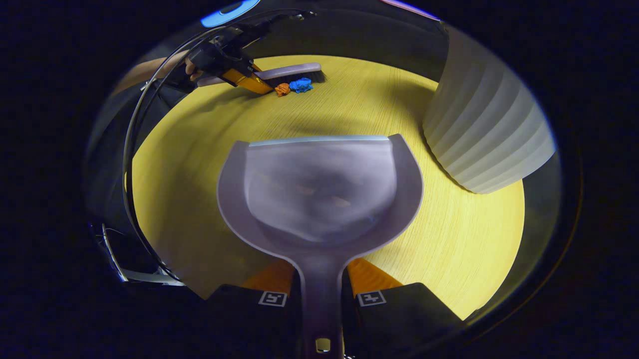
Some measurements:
A string stretched from the point at 294,98 to the point at 211,149 would measure 0.182 m.
The point at 320,147 has a depth from the camera of 0.180 m.
In camera coordinates, the point at 211,149 has a depth of 0.222 m.
The point at 437,121 is at a depth of 0.150 m.
From the point at 320,147 to the point at 417,95 it is 0.282 m.
Between the point at 343,174 and the point at 301,83, the one that comes first in depth is the point at 343,174.
